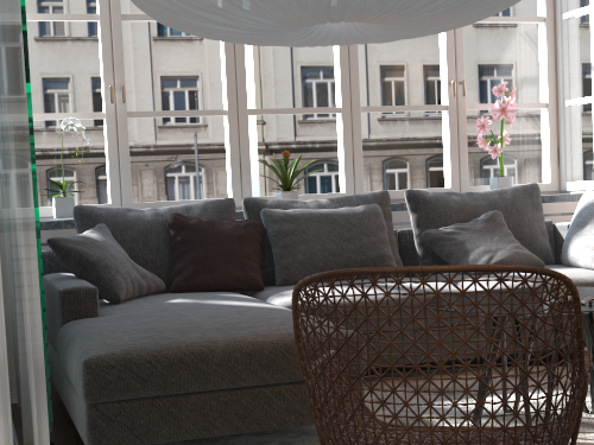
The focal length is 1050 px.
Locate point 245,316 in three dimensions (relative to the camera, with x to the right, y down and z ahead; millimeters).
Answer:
(-193, 352, 3918)

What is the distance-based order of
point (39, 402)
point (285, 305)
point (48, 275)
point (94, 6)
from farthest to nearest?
point (94, 6) > point (48, 275) > point (285, 305) > point (39, 402)

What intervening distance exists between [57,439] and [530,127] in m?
52.2

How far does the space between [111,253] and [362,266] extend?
50.5 inches

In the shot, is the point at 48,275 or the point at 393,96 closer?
the point at 48,275

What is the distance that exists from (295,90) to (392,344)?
5463 cm

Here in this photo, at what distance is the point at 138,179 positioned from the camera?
5987 cm

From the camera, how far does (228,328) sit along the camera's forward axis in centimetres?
365

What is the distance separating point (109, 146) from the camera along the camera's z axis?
5805mm

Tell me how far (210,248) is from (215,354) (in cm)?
173

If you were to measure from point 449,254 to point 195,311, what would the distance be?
5.80ft

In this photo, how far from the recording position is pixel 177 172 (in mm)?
59616

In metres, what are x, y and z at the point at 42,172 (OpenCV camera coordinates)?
(-14.58, -2.83, 60.36)

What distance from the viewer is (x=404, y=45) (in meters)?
55.5

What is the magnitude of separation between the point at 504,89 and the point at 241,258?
2.09 metres

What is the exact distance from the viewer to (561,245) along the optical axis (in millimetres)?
5954

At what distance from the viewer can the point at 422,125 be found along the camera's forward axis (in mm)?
55226

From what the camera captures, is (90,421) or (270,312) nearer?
(90,421)

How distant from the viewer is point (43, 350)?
1999 millimetres

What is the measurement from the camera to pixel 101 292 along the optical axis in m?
4.68

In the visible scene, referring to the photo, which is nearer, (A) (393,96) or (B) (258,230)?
(B) (258,230)

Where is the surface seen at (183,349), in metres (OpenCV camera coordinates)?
(-0.37, 0.42, 3.42)

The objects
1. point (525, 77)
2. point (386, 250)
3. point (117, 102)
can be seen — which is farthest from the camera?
point (525, 77)
